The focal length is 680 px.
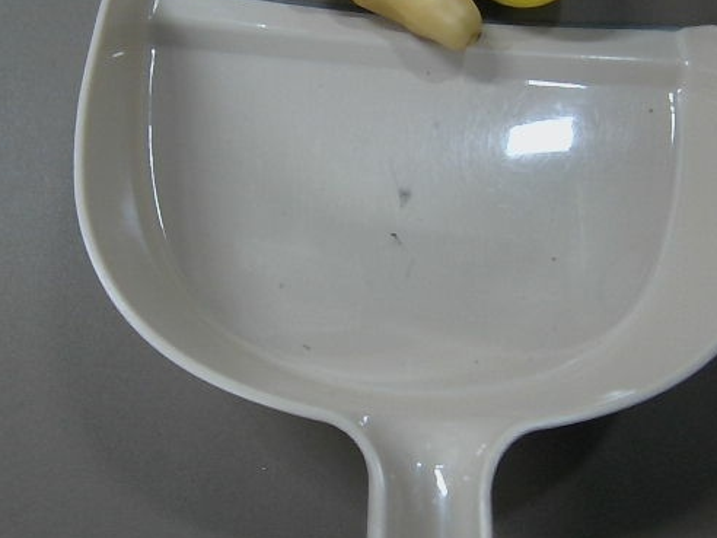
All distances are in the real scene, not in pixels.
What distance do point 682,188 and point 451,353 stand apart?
111 mm

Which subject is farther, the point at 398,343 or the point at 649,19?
the point at 649,19

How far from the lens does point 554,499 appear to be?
231 mm

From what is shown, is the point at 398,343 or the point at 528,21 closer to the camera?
the point at 398,343

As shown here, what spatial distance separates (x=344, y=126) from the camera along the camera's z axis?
258 mm

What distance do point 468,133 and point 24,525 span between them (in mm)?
206

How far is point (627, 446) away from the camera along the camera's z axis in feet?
0.772

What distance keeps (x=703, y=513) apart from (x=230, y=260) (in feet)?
0.609

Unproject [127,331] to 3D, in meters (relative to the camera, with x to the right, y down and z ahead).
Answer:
(-0.081, 0.022, 0.242)

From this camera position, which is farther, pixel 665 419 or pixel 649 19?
pixel 649 19

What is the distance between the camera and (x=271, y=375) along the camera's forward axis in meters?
0.221

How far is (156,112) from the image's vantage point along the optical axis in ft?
0.847

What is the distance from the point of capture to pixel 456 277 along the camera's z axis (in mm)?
245

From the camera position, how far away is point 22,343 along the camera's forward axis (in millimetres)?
240

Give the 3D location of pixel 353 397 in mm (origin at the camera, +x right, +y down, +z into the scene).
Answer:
(-2, 41, 218)

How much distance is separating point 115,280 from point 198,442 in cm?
6.3

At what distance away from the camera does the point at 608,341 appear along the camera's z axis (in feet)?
0.785

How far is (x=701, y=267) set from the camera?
23.6 cm

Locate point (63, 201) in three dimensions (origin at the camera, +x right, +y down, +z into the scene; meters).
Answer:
(-0.109, -0.025, 0.252)

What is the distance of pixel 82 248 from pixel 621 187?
202 mm

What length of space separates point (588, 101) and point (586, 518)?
6.10 inches
